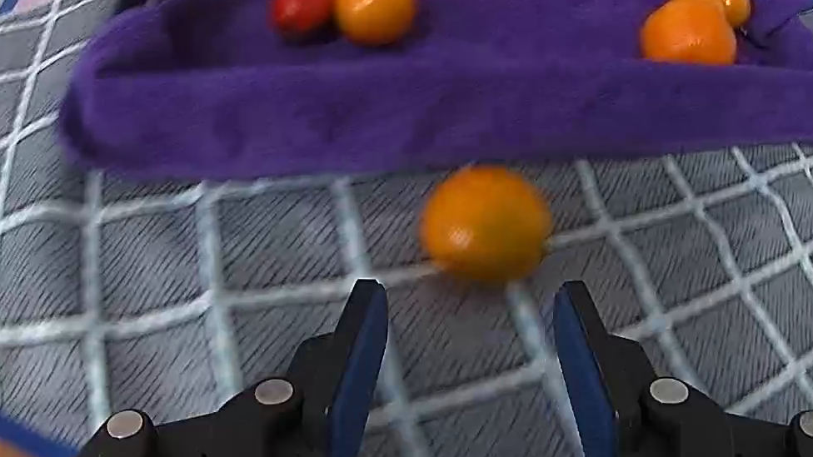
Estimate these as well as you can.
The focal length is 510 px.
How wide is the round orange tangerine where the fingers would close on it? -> Something like 3.5 cm.
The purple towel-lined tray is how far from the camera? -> 15.0 cm.
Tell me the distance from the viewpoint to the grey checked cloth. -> It's about 12.8 cm away.
